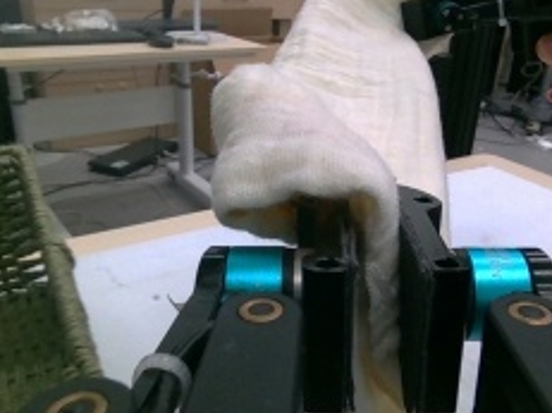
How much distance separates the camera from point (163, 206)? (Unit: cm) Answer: 208.1 centimetres
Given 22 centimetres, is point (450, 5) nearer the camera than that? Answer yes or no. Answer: no
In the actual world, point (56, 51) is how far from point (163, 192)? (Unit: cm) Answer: 83.4 centimetres
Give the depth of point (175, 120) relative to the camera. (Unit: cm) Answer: 209.2 centimetres
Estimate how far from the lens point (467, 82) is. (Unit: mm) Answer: 1534 millimetres
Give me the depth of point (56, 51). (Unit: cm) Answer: 146.8 centimetres
